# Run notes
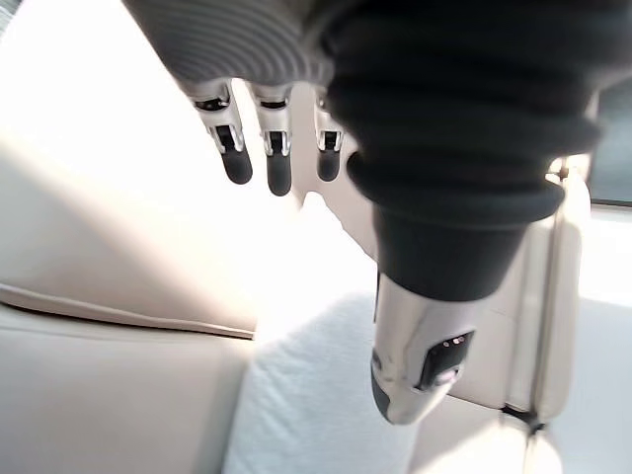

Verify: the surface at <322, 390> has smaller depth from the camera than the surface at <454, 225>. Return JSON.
{"estimate": false}

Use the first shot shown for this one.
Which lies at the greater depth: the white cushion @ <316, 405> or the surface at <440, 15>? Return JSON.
{"estimate": "white cushion @ <316, 405>"}

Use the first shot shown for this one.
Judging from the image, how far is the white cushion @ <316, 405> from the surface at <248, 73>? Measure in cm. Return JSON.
{"estimate_cm": 31.2}

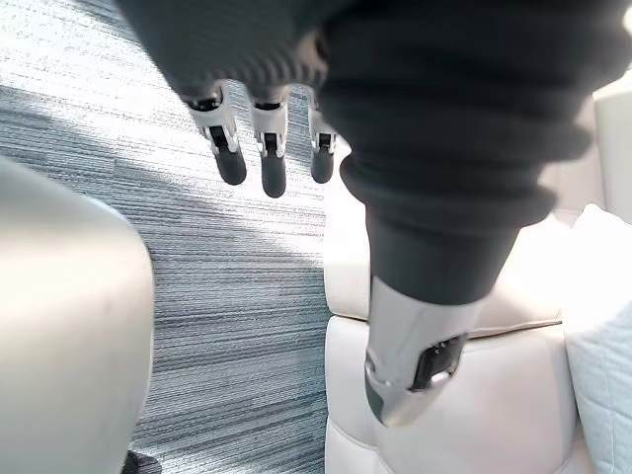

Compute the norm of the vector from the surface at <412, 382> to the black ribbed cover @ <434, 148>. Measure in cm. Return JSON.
{"estimate_cm": 6.8}

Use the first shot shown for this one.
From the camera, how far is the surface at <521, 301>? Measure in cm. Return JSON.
{"estimate_cm": 72.4}

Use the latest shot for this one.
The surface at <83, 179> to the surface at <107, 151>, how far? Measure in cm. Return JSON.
{"estimate_cm": 5.7}

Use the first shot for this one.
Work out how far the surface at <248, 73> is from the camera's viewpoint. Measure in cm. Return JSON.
{"estimate_cm": 7.5}

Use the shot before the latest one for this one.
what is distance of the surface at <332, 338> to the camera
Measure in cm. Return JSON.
{"estimate_cm": 30.4}

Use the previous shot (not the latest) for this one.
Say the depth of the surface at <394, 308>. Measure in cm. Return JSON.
{"estimate_cm": 8.8}

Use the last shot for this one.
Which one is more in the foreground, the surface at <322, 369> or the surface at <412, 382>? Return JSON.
{"estimate": "surface at <412, 382>"}

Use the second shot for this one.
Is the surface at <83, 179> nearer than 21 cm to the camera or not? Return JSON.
{"estimate": false}

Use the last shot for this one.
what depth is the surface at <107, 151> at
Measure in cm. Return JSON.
{"estimate_cm": 48.2}

